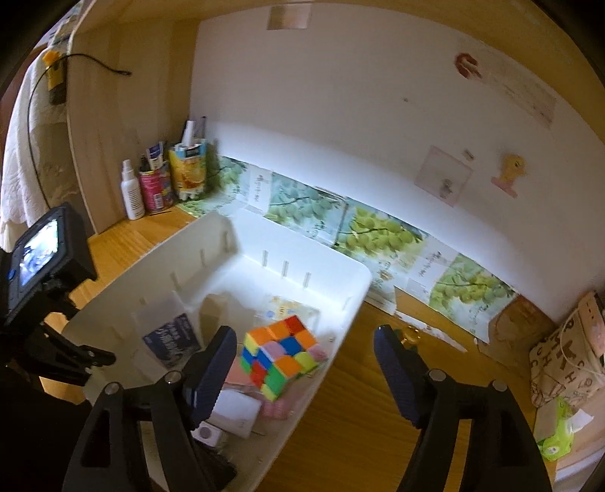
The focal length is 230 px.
Prompt: Give the depth of point (x=445, y=309) relative to the camera.
Response: 38 cm.

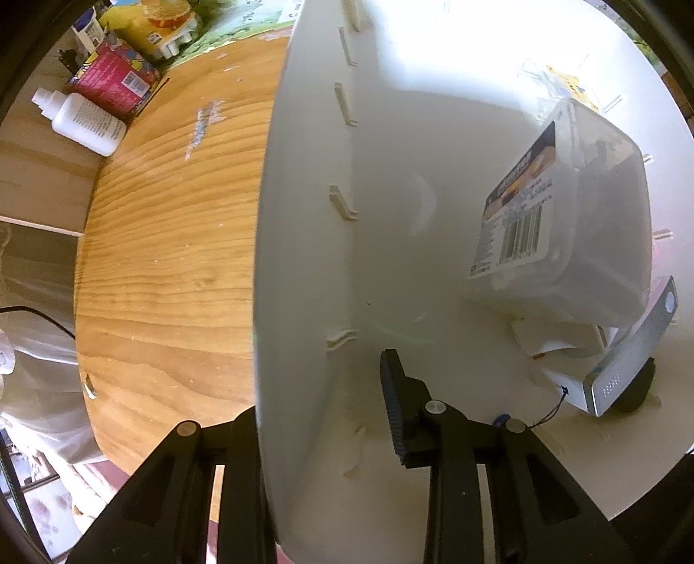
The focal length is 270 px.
Prompt: Give the depth of point (x=220, y=441) relative to the camera.
Response: 7 cm.

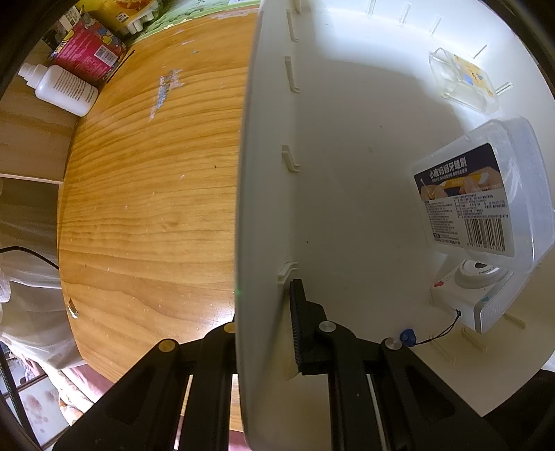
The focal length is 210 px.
Prompt: Give the depth of point (x=138, y=129) relative to the camera.
Response: 14 cm.

